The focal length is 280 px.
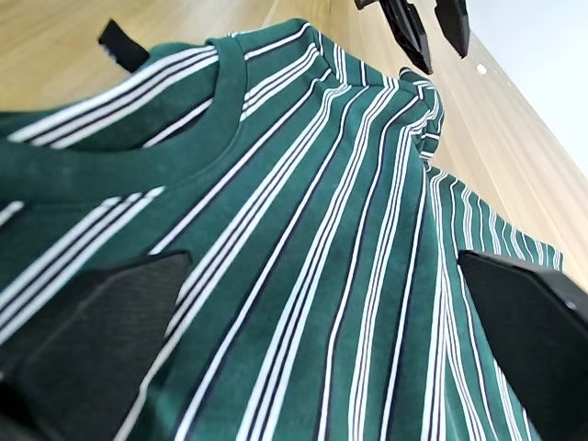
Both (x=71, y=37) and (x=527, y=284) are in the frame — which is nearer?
(x=527, y=284)

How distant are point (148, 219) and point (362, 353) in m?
0.117

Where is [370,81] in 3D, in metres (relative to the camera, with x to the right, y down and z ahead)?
(0.067, -0.151, 0.272)

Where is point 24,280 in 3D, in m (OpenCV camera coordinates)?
(-0.091, 0.014, 0.090)

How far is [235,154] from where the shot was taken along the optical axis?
0.159 m

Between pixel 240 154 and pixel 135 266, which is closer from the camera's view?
pixel 135 266

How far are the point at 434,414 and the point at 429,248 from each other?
0.099 m

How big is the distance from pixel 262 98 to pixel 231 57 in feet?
0.097

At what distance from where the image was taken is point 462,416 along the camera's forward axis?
149 millimetres

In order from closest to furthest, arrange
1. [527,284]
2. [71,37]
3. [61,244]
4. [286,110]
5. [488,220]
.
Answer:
[527,284]
[61,244]
[71,37]
[286,110]
[488,220]

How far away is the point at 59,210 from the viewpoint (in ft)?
0.339

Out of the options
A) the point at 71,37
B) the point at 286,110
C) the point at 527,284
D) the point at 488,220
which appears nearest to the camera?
the point at 527,284

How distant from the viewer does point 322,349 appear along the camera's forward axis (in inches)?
5.05

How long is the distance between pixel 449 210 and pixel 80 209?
0.869 ft

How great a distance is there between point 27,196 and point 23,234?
14mm

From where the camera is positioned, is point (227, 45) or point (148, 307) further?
point (227, 45)

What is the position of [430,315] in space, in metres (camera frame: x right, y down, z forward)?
(0.075, 0.046, 0.164)

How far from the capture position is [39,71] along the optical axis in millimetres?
126

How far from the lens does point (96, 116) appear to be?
0.119 m

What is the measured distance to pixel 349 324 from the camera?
142 millimetres

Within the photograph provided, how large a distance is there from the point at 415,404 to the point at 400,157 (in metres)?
0.181

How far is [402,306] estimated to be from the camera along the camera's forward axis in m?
0.161

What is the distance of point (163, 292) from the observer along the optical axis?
3.01 inches
